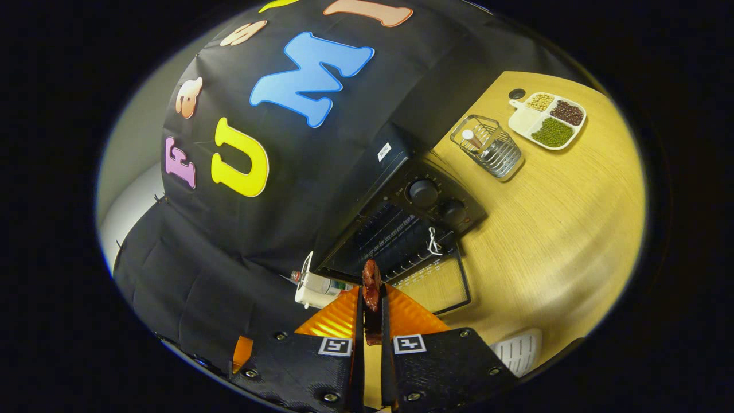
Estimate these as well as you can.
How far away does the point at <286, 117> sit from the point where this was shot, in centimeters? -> 47.4
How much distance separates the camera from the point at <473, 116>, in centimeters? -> 24.8
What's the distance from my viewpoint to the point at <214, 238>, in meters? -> 0.803
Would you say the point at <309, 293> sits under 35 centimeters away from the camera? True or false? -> False.
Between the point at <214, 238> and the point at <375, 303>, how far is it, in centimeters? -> 116.1
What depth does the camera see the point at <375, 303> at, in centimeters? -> 10.5
